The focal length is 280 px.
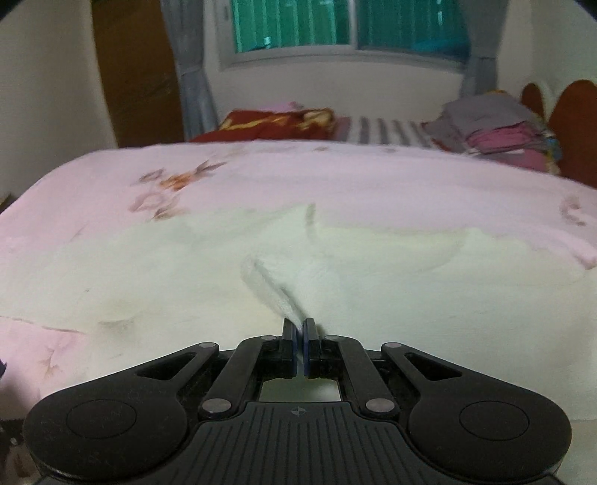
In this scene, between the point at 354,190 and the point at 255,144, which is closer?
the point at 354,190

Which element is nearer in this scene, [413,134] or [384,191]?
[384,191]

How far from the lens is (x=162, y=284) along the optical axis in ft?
0.625

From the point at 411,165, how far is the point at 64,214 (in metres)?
0.502

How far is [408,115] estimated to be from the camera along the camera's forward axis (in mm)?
1445

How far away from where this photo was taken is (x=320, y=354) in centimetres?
9.6

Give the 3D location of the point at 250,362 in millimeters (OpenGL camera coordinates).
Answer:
(-15, -31, -79)

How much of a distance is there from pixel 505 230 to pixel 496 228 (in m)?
0.011

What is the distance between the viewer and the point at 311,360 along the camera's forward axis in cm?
9.4

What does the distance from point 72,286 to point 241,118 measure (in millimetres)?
1253

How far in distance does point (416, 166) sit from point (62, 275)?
1.412ft

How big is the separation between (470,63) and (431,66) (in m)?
0.256

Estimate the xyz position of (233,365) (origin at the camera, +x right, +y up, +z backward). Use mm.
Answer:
(-19, -31, -76)

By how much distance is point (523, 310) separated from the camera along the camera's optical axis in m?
0.147

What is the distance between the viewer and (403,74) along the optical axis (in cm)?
129.1

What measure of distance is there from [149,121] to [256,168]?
6.323 feet

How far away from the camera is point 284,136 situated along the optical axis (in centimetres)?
100.6

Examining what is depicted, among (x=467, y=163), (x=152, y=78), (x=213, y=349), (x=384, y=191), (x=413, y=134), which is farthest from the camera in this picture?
(x=152, y=78)

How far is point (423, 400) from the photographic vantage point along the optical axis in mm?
54

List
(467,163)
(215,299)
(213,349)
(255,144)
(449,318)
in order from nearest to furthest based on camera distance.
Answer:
(213,349) → (449,318) → (215,299) → (467,163) → (255,144)

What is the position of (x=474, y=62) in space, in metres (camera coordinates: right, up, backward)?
(1.013, 1.140, -1.057)

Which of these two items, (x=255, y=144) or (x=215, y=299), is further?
(x=255, y=144)

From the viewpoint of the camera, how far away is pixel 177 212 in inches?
10.50
